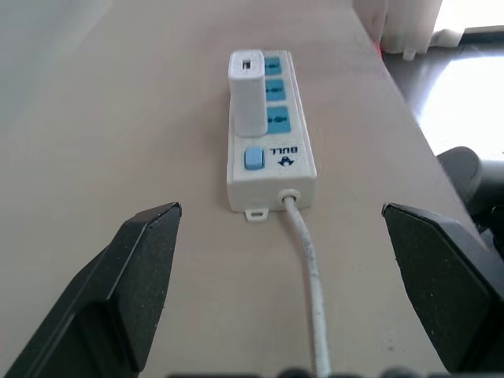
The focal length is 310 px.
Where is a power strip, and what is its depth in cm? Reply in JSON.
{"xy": [272, 164], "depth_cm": 19.6}
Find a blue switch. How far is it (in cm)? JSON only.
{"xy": [254, 153], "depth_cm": 19.8}
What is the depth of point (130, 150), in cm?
25.6
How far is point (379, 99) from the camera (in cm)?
28.2
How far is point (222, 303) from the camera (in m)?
0.17
